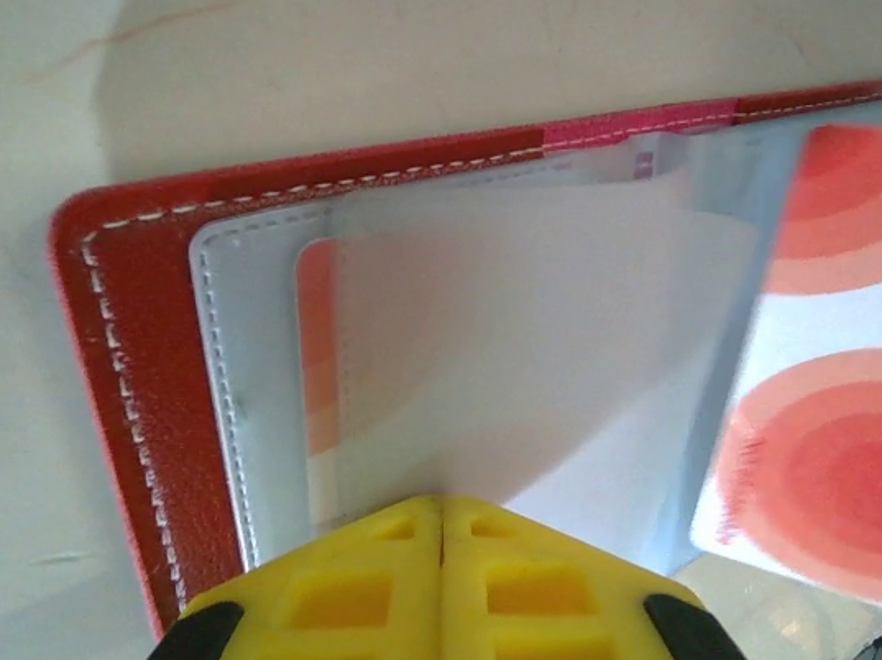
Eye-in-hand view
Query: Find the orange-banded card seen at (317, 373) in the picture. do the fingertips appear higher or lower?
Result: lower
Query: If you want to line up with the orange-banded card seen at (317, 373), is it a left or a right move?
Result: left
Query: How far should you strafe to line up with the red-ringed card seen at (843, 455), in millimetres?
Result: 70 millimetres to the right
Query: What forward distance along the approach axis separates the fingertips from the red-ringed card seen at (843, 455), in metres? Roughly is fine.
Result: 0.02 metres
